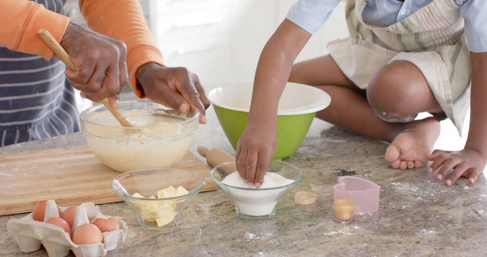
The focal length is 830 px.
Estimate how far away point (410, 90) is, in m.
1.637
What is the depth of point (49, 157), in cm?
157.7
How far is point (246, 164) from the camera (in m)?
1.351
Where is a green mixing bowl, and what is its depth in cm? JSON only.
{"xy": [287, 113], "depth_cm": 153.5}
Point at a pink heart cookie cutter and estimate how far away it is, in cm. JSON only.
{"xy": [358, 193], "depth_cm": 137.4}
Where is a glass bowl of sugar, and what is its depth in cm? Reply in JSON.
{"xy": [254, 195], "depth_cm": 131.4}
